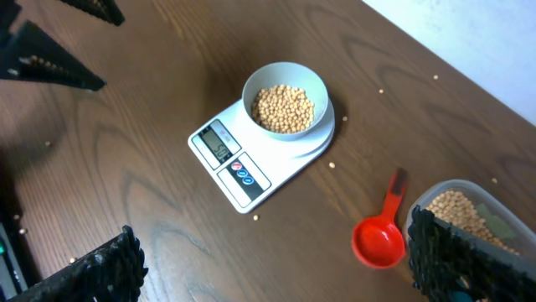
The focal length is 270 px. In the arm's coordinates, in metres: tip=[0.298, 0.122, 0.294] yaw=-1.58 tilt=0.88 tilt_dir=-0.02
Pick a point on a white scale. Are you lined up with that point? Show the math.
White scale: pixel (252, 162)
Where the gripper would land, going straight down: (261, 272)
Gap right in the picture ≈ -0.016 m
Gap up in the picture ≈ 0.151 m
Picture right, in the arm's axes = (cos(yaw), sin(yaw)) = (cos(-1.58), sin(-1.58)) = (-0.009, -1.000)
Picture up, in the arm's axes = (-sin(yaw), cos(yaw)) = (1.000, -0.009)
Move = gap right * picture right + gap up * picture up = -0.016 * (-0.009, -1.000) + 0.151 * (1.000, -0.009) = (0.151, 0.015) m
Target = tip + move = (0.298, 0.122) + (0.151, 0.015) = (0.449, 0.137) m
Distance to move = sqrt(0.151^2 + 0.015^2) = 0.152 m
Lined up (within 0.02 m)? 0.152 >= 0.02, so no
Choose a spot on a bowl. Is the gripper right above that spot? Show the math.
Bowl: pixel (289, 74)
Where the gripper would land, going straight down: (261, 272)
Gap right in the picture ≈ 0.037 m
Gap up in the picture ≈ 0.272 m
Picture right, in the arm's axes = (cos(yaw), sin(yaw)) = (cos(-1.58), sin(-1.58)) = (-0.009, -1.000)
Picture up, in the arm's axes = (-sin(yaw), cos(yaw)) = (1.000, -0.009)
Move = gap right * picture right + gap up * picture up = 0.037 * (-0.009, -1.000) + 0.272 * (1.000, -0.009) = (0.272, -0.039) m
Target = tip + move = (0.298, 0.122) + (0.272, -0.039) = (0.570, 0.083) m
Distance to move = sqrt(0.272^2 + (-0.039)^2) = 0.275 m
Lined up (within 0.02 m)? 0.275 >= 0.02, so no
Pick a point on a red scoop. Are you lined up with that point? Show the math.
Red scoop: pixel (378, 247)
Where the gripper would land, going straight down: (261, 272)
Gap right in the picture ≈ 0.158 m
Gap up in the picture ≈ 0.032 m
Picture right, in the arm's axes = (cos(yaw), sin(yaw)) = (cos(-1.58), sin(-1.58)) = (-0.009, -1.000)
Picture up, in the arm's axes = (-sin(yaw), cos(yaw)) = (1.000, -0.009)
Move = gap right * picture right + gap up * picture up = 0.158 * (-0.009, -1.000) + 0.032 * (1.000, -0.009) = (0.031, -0.158) m
Target = tip + move = (0.298, 0.122) + (0.031, -0.158) = (0.329, -0.036) m
Distance to move = sqrt(0.031^2 + (-0.158)^2) = 0.161 m
Lined up (within 0.02 m)? 0.161 >= 0.02, so no
